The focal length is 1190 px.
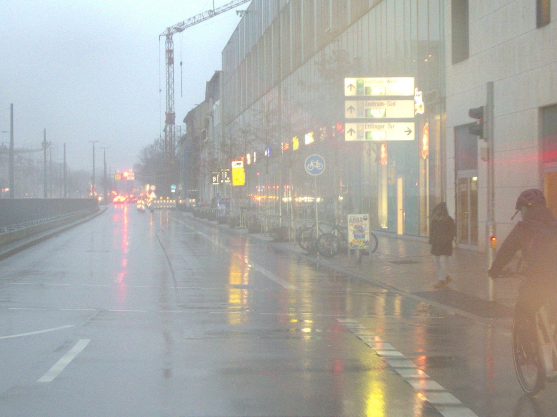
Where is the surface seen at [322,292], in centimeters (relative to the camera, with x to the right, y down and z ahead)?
(112, 210, 3008)

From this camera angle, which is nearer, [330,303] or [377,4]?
[330,303]

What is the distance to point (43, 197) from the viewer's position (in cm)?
4541

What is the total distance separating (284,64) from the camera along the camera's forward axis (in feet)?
98.6

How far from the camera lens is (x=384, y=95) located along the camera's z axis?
98.6 feet

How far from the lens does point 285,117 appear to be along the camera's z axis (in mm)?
30220

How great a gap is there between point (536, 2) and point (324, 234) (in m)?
11.7

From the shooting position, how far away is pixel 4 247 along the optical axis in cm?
3161

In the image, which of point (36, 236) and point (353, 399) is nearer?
point (353, 399)

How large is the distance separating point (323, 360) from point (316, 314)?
1.34 m

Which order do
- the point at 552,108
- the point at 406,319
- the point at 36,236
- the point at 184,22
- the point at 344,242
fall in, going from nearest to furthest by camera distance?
the point at 552,108 < the point at 184,22 < the point at 344,242 < the point at 36,236 < the point at 406,319

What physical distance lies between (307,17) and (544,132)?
21.5 ft

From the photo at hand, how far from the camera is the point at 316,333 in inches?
1374

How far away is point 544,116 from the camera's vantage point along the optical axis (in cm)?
2797

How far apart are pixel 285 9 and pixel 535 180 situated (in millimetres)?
7449

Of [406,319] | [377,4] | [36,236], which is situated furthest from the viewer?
[406,319]

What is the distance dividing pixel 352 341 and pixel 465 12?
340 inches

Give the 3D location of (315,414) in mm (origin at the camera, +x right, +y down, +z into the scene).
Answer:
(919, 5134, 29944)

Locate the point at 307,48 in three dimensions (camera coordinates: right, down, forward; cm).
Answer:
(73, -402, 3007)

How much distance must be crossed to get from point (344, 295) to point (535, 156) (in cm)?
581

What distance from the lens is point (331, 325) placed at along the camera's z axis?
114 ft

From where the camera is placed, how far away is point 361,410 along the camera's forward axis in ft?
98.6

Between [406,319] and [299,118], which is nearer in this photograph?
[299,118]
